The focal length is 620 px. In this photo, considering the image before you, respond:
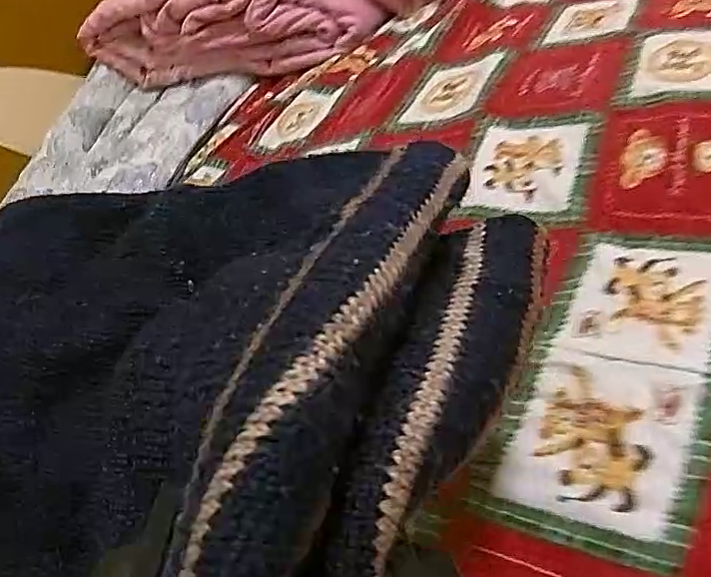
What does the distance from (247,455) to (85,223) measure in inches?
4.77

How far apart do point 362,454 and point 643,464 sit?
0.154 m

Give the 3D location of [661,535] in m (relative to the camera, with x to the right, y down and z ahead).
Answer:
(0.105, 0.079, 0.176)

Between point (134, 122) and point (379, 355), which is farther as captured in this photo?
point (134, 122)

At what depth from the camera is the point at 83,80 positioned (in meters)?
0.821

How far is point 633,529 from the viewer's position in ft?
0.599

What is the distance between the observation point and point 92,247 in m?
0.166

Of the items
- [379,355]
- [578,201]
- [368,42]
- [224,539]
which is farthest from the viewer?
[368,42]

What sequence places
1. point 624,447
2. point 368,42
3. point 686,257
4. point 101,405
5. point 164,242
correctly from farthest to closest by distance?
1. point 368,42
2. point 686,257
3. point 624,447
4. point 164,242
5. point 101,405

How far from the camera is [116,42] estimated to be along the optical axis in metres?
0.763

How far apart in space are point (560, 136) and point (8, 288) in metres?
0.312

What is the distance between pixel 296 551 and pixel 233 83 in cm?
73.6

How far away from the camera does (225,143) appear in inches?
25.43

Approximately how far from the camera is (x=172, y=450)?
0.119 meters

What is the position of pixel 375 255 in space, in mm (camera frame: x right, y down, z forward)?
(4, -6, 114)

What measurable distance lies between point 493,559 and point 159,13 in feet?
2.390

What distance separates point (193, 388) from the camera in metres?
0.124

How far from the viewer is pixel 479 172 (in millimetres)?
369

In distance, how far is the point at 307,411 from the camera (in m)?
0.087

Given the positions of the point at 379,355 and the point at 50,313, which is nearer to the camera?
the point at 379,355

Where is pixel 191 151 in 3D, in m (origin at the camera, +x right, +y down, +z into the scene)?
(-0.187, -0.162, 0.686)

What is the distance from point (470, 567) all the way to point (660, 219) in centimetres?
18.4

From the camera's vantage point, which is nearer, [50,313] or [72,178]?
[50,313]
